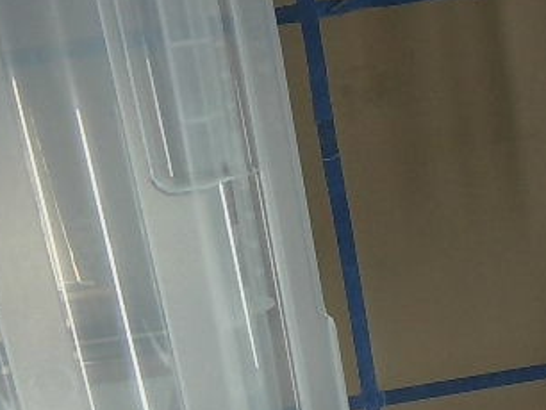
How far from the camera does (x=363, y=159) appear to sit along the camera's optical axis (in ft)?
1.566

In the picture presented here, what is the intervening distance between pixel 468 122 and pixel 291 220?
9.37 inches

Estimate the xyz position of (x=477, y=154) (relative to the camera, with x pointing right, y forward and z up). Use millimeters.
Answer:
(118, 473, 30)

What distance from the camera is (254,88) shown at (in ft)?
0.850

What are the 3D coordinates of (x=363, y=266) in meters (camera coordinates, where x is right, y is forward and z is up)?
(0.054, 0.493, -0.037)

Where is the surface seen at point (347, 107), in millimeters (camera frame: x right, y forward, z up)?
(42, 471, 55)

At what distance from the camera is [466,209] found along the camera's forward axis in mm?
481

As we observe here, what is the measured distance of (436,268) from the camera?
49.1 cm

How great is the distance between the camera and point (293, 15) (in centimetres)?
46.1

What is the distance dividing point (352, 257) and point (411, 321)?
2.15 inches

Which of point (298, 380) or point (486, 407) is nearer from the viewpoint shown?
point (298, 380)

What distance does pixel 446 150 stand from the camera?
47.3cm

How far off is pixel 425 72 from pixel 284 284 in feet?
0.767

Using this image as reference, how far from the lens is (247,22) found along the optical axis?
258 mm

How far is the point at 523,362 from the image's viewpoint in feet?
1.648

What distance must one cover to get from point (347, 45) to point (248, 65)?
0.215 metres

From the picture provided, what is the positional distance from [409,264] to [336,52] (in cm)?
13.3

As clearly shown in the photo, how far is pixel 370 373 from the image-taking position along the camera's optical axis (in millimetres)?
509

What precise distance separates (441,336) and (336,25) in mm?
197
